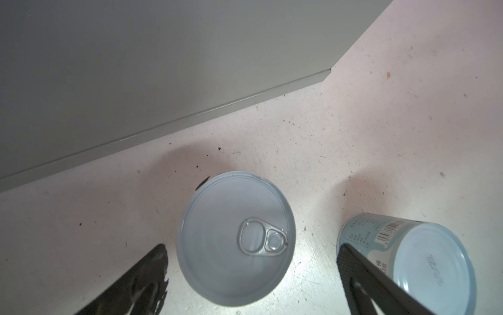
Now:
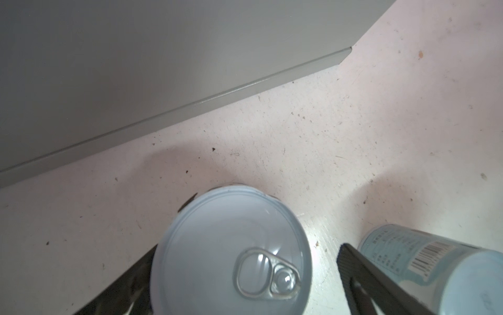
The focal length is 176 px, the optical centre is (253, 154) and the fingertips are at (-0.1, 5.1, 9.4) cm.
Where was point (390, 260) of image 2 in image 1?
[362, 237]
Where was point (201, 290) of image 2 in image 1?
[213, 247]
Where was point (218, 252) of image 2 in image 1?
[225, 220]
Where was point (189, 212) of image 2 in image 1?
[204, 190]
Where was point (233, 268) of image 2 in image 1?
[237, 232]
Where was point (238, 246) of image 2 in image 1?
[240, 216]
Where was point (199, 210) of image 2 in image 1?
[211, 189]
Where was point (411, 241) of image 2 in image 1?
[378, 222]
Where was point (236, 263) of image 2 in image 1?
[239, 229]
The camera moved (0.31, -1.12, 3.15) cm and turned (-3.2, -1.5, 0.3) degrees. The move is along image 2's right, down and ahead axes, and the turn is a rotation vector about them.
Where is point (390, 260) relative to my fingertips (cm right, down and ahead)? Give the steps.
Match in image 1: (362, 237)
Lens distortion: small
With the camera's turn undone = (362, 237) rotated by (3.2, 1.5, -0.3) degrees = (366, 226)
Shift in y = 226 - 260 = -34 px
Pixels from centre = 226 - 154 = 72 px
Depth = (focal length × move down - pixels from centre × move ahead) / shift = (176 × (-1.12) - 72 × 3.15) / (-34) = (-197.12 - 226.8) / (-34) = -423.92 / (-34) = 12.5 cm
Right of the camera ≈ 9.7 cm
Down from the camera ≈ 7.1 cm
From the fingertips = (right, down, depth) - fingertips = (9.7, 7.1, 12.5) - (-0.1, 5.1, 9.4) = (9.8, 2.0, 3.1) cm
Is that point where the fingertips would close? no
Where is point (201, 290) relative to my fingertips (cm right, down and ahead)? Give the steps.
Match in image 1: (213, 247)
Lens distortion: small
With the camera's turn undone = (213, 247) rotated by (3.2, 1.5, -0.3) degrees = (219, 234)
Shift in y = 234 - 290 = -56 px
Pixels from centre = 234 - 154 = 80 px
Depth = (focal length × move down - pixels from centre × move ahead) / shift = (176 × (-1.12) - 80 × 3.15) / (-56) = (-197.12 - 252) / (-56) = -449.12 / (-56) = 8.0 cm
Right of the camera ≈ -2.4 cm
Down from the camera ≈ 5.8 cm
From the fingertips = (right, down, depth) - fingertips = (-2.4, 5.8, 8.0) - (-0.1, 5.1, 9.4) = (-2.3, 0.7, -1.4) cm
Is that point where the fingertips would close? maybe
